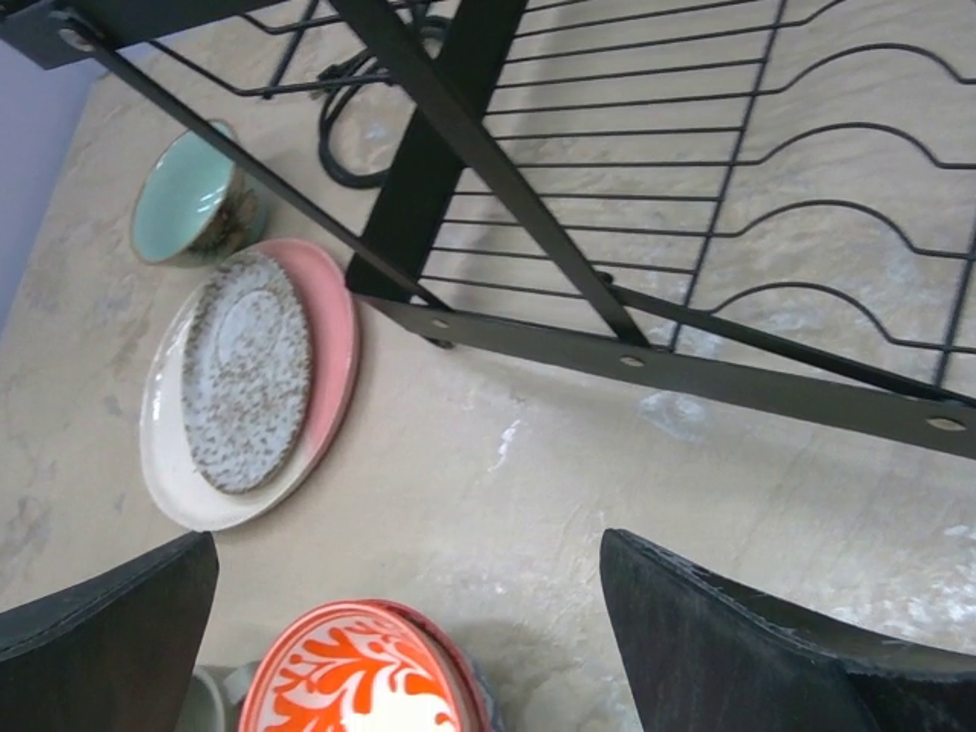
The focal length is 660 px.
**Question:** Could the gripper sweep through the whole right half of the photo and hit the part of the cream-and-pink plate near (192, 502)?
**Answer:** No.

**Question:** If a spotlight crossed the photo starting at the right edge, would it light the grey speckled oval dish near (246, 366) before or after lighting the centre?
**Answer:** After.

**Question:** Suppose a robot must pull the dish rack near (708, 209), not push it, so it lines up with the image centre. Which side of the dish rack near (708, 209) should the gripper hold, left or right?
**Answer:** Left.

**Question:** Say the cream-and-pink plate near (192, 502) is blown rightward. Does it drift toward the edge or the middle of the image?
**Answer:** The middle.

